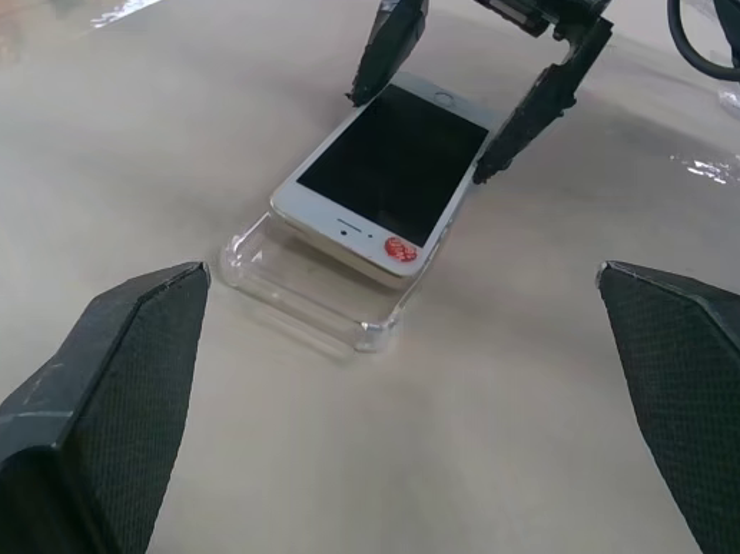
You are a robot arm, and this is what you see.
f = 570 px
closer one? the case at column 312, row 288 / the phone at column 390, row 186
Tell me briefly.
The case.
closer one? pixel column 205, row 226 / pixel column 661, row 322
Tell me briefly.
Pixel column 661, row 322.
closer one? pixel column 556, row 32 / pixel column 390, row 347
Tell me briefly.
Pixel column 390, row 347.
closer one? pixel column 694, row 507 / pixel column 378, row 215
Tell me briefly.
Pixel column 694, row 507.
Looking at this photo, what's the depth of pixel column 348, row 181, in cm? Tell me briefly.
About 19.8 cm.
Please estimate how far the phone at column 390, row 186 lies from the case at column 312, row 288. Answer in cm. Tell me briefly.
roughly 5.3 cm
